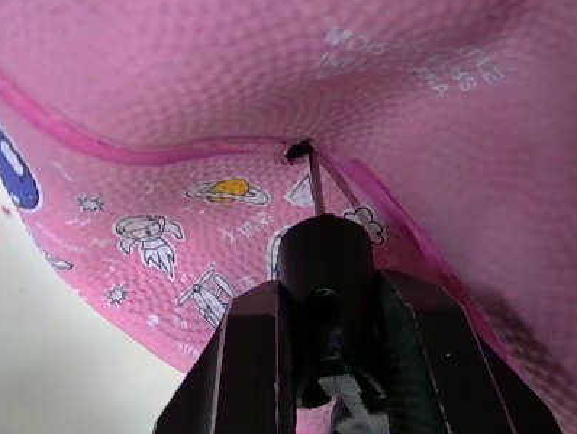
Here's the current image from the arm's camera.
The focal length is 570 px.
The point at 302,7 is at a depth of 65 mm.
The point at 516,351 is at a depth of 90 mm.
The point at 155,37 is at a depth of 67 mm.
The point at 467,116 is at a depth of 85 mm.
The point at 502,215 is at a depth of 85 mm.
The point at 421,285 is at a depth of 86 mm.
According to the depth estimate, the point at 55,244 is 111 mm from the camera.
